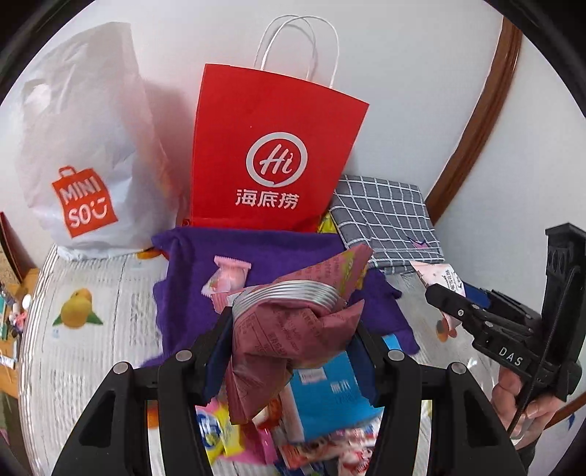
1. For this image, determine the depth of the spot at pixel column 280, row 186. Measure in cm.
31.7
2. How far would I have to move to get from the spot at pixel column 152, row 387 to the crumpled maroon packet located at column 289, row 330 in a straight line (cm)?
6.1
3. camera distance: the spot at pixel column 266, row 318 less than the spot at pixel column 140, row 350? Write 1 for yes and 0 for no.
1
